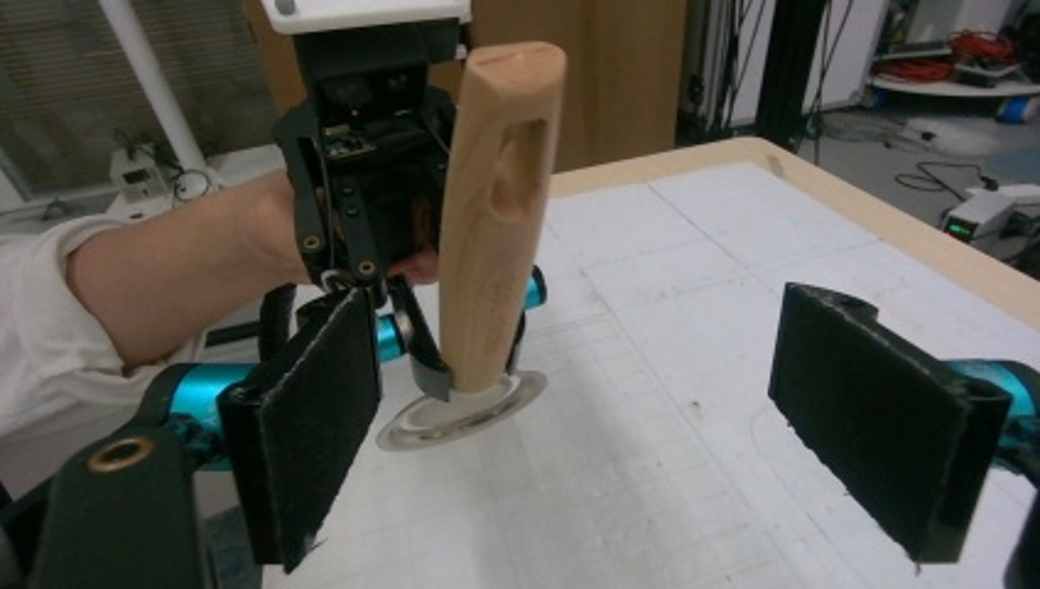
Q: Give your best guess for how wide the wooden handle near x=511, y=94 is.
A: 1.9 cm.
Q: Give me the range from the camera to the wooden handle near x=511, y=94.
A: 8.0 cm.
